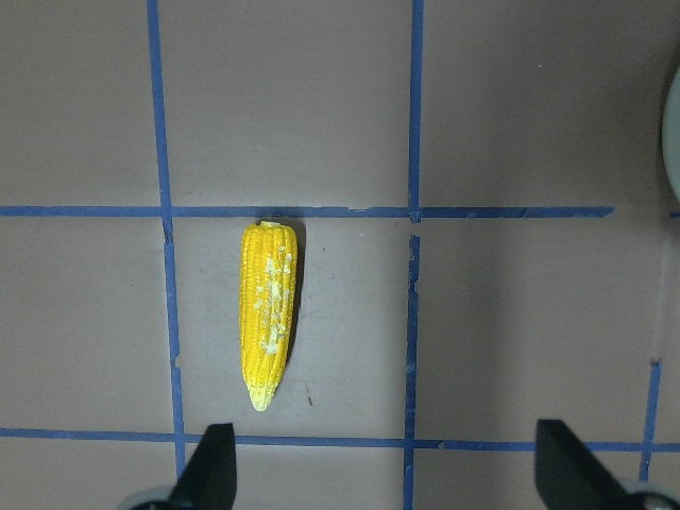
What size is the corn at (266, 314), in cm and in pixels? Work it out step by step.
True size ≈ 18.8 cm
Opposite edges: (262, 410), (270, 222)
Size in pixels = sqrt((270 - 262)^2 + (410 - 222)^2) = 188 px
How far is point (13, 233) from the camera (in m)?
0.49
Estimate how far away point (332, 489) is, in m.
0.52
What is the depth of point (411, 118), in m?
0.45
